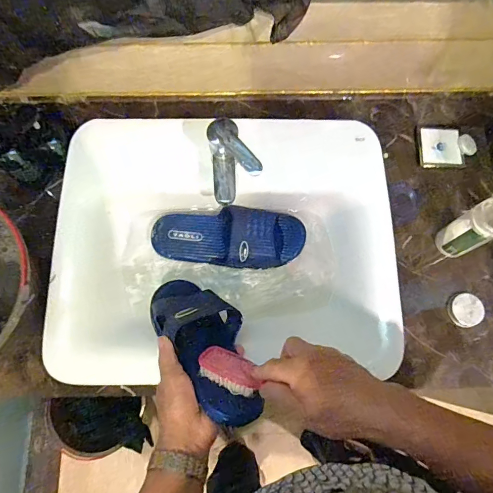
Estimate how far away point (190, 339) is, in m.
0.52
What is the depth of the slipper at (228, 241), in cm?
69.4
